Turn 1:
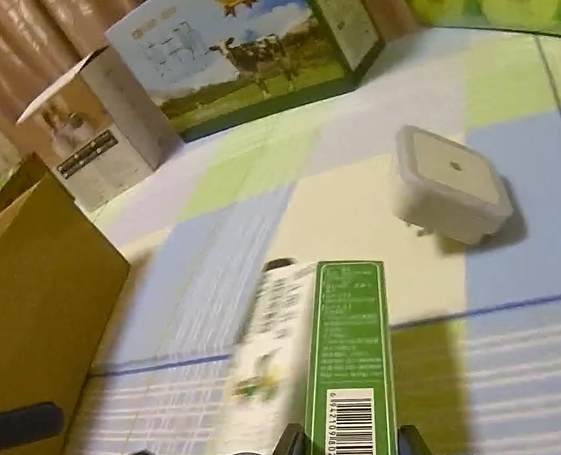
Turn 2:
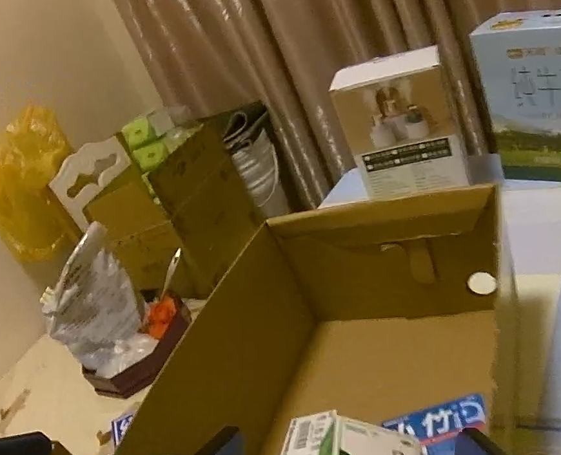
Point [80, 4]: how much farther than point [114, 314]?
23.8 inches

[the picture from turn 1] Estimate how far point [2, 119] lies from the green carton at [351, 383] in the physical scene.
85.6 inches

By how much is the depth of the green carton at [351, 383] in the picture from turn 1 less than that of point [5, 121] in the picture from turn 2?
54.4 inches

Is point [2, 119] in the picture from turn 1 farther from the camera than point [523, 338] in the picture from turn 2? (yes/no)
Yes

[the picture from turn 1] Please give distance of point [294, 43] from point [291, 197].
7.7 inches

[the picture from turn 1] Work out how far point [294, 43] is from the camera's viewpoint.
19.4 inches

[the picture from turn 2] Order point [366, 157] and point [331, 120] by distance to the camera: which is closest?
Point [366, 157]

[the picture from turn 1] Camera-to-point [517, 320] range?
8.1 inches

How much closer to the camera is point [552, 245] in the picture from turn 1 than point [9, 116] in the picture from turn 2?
51.3 inches

